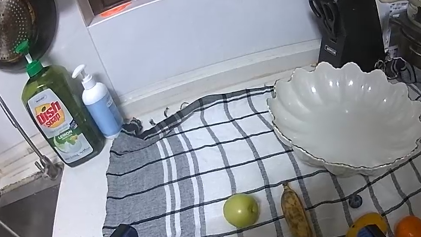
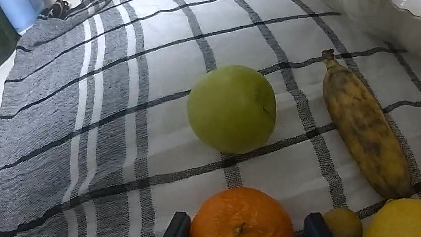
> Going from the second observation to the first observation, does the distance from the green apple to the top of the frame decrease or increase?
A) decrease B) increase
B
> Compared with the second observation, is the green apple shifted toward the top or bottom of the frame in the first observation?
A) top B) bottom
B
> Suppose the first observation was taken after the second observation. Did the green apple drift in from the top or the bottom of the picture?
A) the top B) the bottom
A
